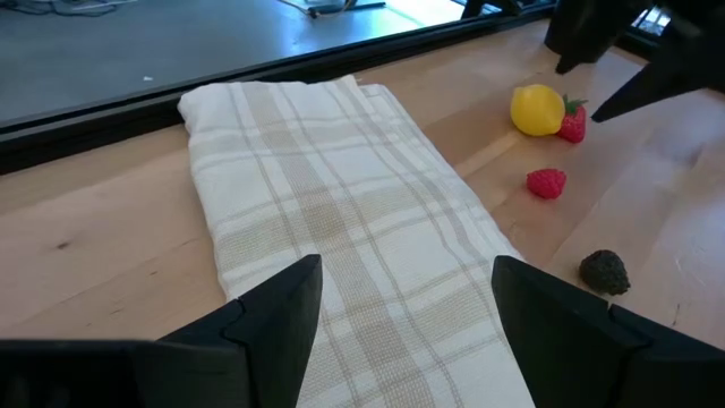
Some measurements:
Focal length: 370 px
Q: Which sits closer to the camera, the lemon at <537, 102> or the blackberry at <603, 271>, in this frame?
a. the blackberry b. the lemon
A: a.
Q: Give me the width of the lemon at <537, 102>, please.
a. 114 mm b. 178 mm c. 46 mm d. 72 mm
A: c.
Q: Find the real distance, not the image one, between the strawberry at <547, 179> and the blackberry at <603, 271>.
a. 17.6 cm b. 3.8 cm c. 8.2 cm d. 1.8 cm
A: c.
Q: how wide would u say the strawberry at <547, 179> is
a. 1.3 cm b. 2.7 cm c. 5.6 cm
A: b.
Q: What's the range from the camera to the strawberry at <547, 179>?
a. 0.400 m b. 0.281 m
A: b.
